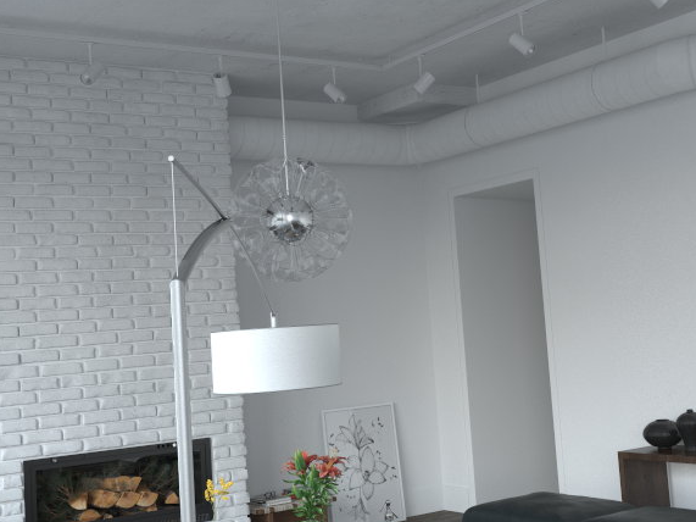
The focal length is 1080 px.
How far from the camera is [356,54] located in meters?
6.96

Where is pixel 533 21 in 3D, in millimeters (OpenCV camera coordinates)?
(1118, -1446, 6417)

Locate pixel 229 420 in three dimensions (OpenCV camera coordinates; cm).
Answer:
(-76, 102, 707)

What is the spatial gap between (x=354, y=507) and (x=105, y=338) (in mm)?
2463

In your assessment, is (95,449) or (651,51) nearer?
(651,51)

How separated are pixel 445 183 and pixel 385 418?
1.89 meters

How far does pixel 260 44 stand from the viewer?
260 inches

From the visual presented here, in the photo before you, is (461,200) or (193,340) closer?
(193,340)

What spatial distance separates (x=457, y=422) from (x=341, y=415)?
3.12 feet

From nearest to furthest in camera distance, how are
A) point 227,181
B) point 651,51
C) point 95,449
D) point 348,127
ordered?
point 651,51, point 95,449, point 227,181, point 348,127

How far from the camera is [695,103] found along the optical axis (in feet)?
21.0

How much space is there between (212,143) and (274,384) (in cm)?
395

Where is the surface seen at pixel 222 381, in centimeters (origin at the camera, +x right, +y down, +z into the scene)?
(-40, 39, 355)

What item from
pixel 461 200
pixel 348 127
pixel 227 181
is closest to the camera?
pixel 227 181

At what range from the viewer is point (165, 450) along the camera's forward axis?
6830mm

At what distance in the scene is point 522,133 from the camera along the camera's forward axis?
7.25m

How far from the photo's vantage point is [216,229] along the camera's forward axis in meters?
2.24

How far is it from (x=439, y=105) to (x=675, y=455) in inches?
127

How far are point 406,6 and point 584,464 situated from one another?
333 cm

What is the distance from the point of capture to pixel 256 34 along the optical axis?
6.39 m

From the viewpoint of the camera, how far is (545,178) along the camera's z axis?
24.7ft

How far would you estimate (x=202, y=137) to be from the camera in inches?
281
